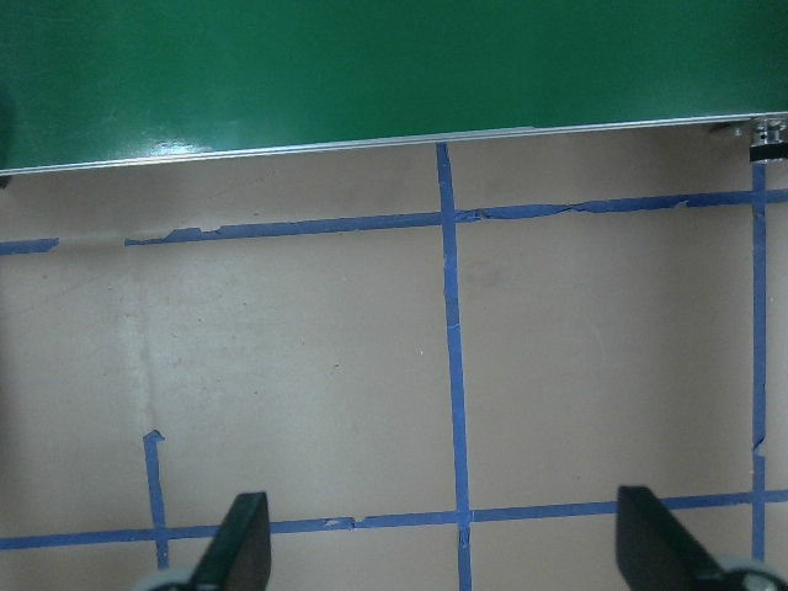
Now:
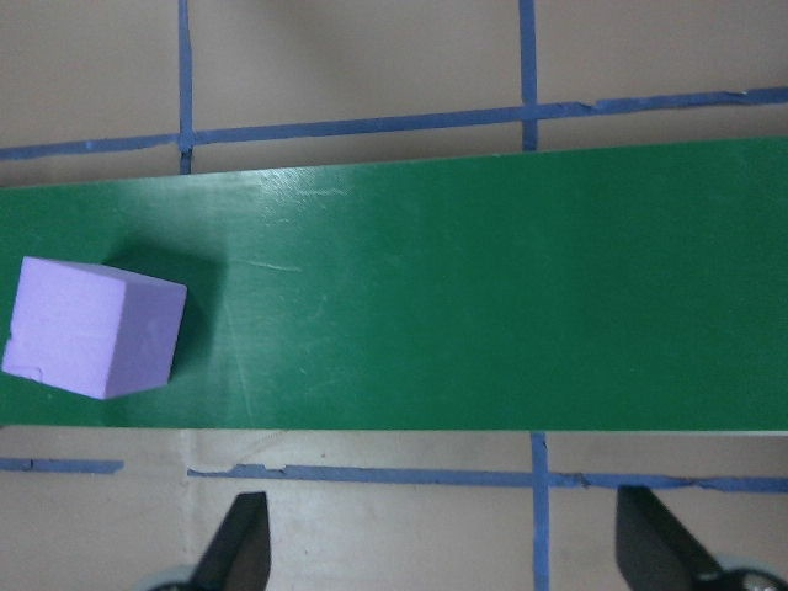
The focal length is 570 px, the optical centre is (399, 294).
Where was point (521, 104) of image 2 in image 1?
out of view
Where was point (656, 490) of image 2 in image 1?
[542, 216]
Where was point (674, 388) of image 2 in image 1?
[549, 89]
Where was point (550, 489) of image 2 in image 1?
[457, 225]
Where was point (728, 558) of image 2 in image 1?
[599, 268]
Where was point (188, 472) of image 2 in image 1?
[126, 241]
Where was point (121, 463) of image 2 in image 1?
[55, 240]
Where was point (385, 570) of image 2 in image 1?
[318, 311]
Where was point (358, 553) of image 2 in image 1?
[293, 299]
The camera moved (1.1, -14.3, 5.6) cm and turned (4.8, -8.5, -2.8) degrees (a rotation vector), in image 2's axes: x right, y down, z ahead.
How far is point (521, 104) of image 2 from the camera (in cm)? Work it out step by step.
In image 1: out of view, so can't triangulate
Depth ≈ 37.2 cm
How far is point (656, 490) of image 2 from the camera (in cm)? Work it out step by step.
In image 1: (542, 216)
Lens distortion: small
Corrected for the turn = (542, 216) rotated by (-4.8, 8.5, 2.8) degrees = (637, 271)
Shift in y = 271 - 490 = -219 px
Pixels from centre = 271 - 294 = -23 px
Depth = (focal length · move down - pixels from centre · move ahead) / shift = (570 · (-14.3) - (-23) · 5.6) / (-219) = (-8151 - (-128.8)) / (-219) = -8022.2 / (-219) = 36.6 cm
